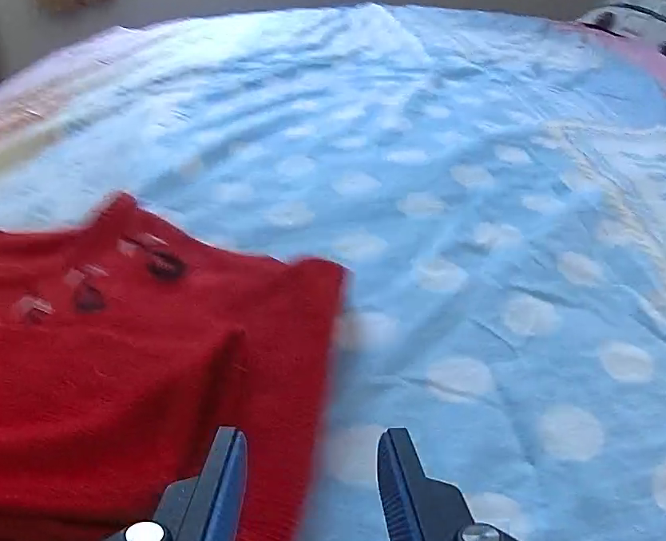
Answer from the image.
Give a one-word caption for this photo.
Laundry

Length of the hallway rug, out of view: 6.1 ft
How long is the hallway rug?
6.1 ft

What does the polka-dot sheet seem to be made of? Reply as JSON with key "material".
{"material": "fabric"}

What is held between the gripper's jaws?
Nothing, they're open

So how far is the sweater at <26, 373> from the spot at <370, 230>? [cm]
20.4cm

